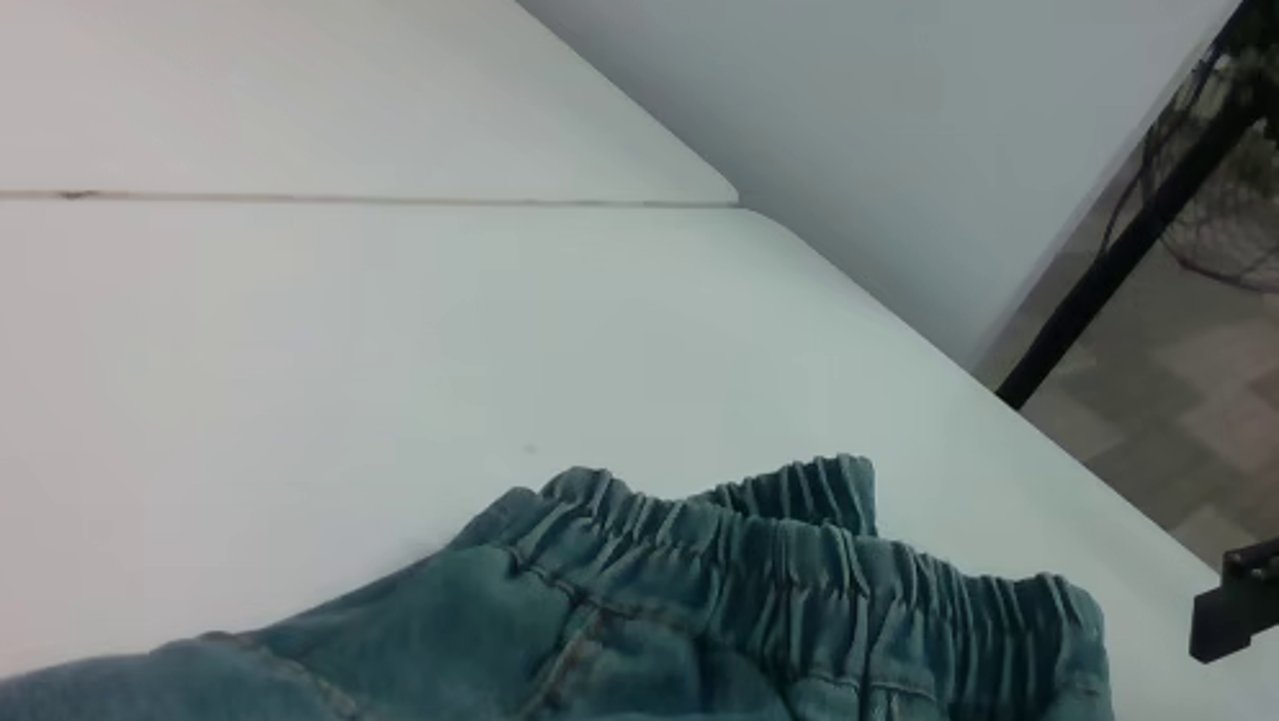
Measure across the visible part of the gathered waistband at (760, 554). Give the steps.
True size ≈ 16.9 cm
Edge pixels: (498, 503), (1100, 620)
Size in the image = √((1100 - 498)² + (620 - 503)²) = 613 px
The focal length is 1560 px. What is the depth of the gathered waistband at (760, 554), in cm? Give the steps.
Distance from the camera = focal length · true size / size in the image = 1560 · 16.9 / 613 = 43.0 cm
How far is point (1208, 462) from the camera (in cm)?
300.2
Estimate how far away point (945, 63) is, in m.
0.899
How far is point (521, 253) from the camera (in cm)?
66.2
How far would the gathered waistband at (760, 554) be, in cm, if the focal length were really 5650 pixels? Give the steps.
Distance from the camera = focal length · true size / size in the image = 5650 · 16.9 / 613 = 155.8 cm
